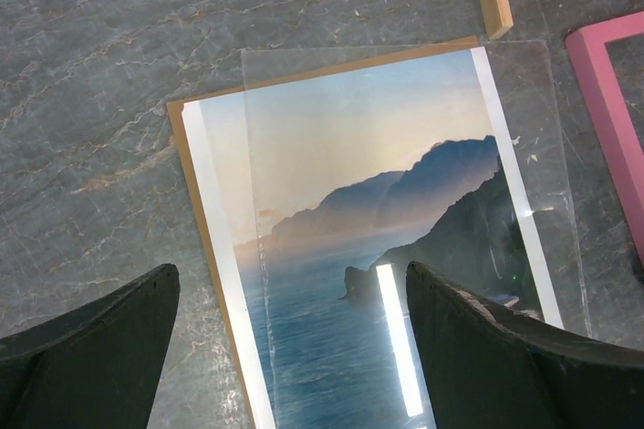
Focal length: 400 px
**whats the distance gripper tips -> the thin brown board at (x=464, y=43)
I need it in millimetres. Reply in plain English.**
Roughly 346 mm.

